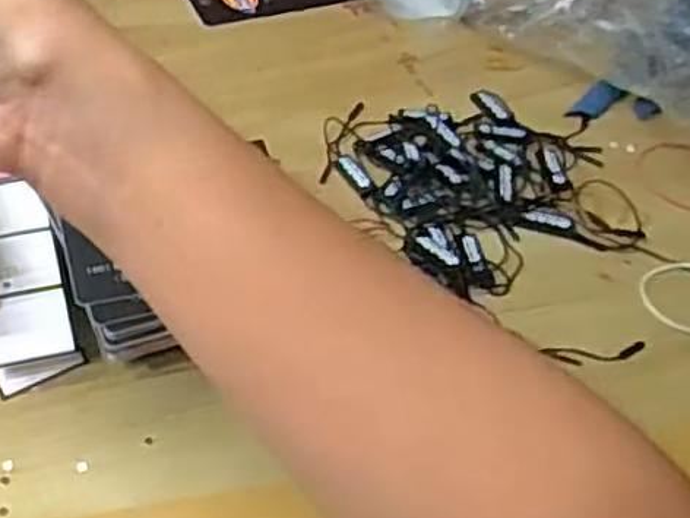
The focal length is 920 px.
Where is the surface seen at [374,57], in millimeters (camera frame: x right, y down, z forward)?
(15, -113, 525)

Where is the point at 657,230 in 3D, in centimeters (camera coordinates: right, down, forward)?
(13.9, -1.4, 45.6)

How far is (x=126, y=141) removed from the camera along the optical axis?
0.721ft

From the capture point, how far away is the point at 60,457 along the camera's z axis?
0.335 meters

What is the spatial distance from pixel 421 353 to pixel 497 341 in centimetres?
2.0

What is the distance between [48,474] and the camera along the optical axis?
0.329m

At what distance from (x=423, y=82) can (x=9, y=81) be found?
329 mm

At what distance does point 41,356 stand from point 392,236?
0.169 meters

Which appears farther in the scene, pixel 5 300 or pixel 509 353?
pixel 5 300

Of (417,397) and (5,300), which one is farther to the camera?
(5,300)

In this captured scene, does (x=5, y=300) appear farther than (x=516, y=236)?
No

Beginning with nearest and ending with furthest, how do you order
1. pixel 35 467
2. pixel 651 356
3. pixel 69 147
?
pixel 69 147, pixel 35 467, pixel 651 356

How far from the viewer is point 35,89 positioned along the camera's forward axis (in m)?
0.215

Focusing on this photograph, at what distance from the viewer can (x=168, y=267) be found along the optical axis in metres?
0.230

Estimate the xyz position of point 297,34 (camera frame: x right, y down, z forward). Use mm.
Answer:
(-28, -129, 528)

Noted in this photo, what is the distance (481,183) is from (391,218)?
0.051 meters

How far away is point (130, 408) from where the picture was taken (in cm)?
35.2

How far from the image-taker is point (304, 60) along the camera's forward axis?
513mm

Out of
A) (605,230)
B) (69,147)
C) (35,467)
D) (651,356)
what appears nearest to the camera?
(69,147)

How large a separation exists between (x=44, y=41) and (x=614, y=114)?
37.1 cm

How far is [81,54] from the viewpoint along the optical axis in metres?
0.213

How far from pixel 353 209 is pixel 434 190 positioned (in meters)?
0.041

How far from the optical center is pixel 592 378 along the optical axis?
0.398 meters
